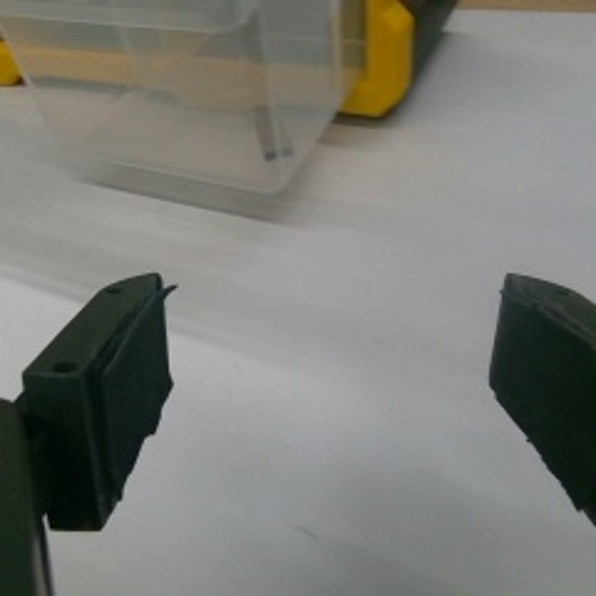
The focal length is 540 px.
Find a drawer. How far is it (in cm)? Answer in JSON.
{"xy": [185, 95], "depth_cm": 19.3}
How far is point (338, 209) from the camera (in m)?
0.233
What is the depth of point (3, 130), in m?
0.319
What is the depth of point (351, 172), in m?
0.252
